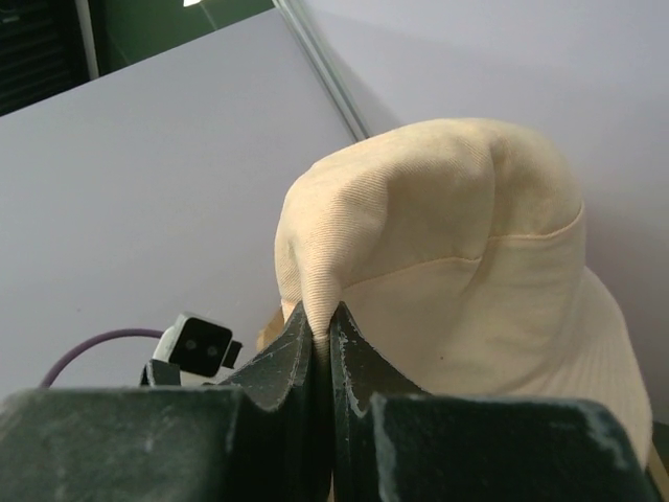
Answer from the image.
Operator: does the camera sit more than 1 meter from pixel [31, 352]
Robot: no
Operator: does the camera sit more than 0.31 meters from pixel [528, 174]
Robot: no
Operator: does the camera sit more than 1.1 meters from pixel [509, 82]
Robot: no
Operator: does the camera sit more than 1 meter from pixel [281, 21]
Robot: no
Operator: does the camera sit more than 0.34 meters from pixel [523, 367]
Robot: no
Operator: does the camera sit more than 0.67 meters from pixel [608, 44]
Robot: no
